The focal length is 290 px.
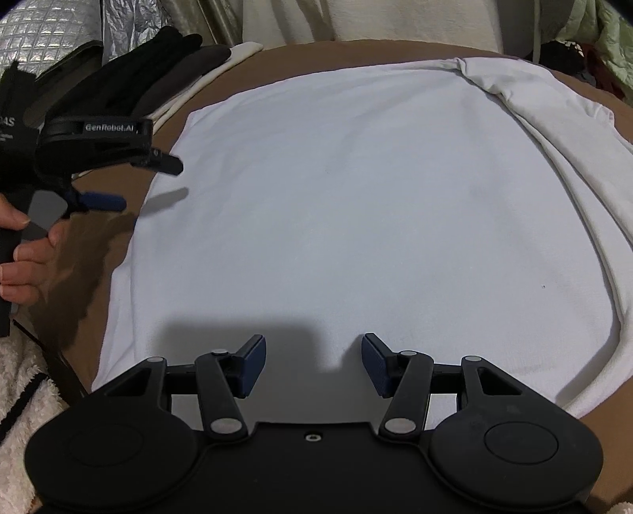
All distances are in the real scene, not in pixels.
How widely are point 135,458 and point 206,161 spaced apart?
31.4 cm

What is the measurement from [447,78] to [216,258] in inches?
13.96

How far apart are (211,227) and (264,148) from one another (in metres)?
0.106

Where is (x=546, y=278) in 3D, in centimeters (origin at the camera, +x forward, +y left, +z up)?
(14.8, -15.2, -0.1)

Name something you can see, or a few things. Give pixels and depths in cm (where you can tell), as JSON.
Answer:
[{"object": "white shirt", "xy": [356, 206], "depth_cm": 21.3}, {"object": "fluffy white fabric", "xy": [24, 392]}]

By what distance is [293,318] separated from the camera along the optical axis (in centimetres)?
17.7

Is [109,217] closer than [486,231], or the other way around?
[486,231]

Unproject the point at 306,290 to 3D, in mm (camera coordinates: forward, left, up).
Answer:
(185, 3, -8)

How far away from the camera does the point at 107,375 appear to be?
18.3 centimetres

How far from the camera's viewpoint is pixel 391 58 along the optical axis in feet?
1.263

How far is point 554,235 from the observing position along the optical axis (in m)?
0.161

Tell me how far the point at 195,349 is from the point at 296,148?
202 millimetres

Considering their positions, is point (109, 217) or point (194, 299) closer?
point (194, 299)

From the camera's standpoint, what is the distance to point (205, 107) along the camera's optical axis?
41.0 cm

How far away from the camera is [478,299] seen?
0.155 metres

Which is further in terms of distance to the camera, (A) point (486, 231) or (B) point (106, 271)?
(B) point (106, 271)

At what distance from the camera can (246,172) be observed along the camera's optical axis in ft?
0.873

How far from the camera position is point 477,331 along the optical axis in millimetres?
146
